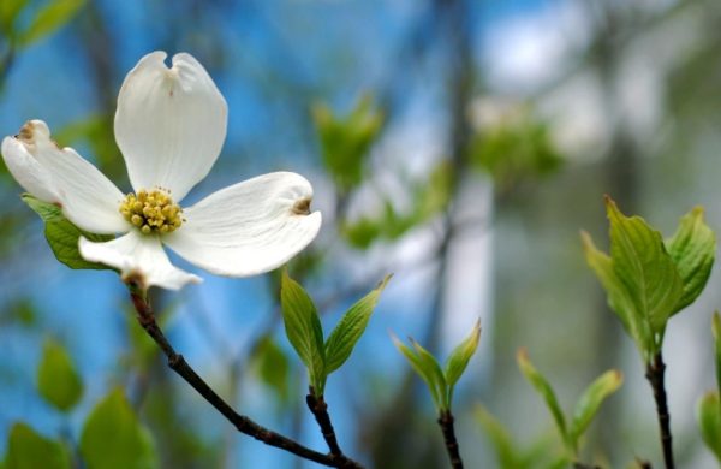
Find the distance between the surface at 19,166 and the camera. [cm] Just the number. 27.1
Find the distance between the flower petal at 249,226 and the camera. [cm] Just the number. 31.1
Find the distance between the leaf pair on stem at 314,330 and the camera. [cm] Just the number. 28.4
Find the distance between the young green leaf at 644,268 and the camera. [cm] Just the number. 29.3
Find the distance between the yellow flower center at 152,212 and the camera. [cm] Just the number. 30.7
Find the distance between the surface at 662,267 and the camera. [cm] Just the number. 29.1
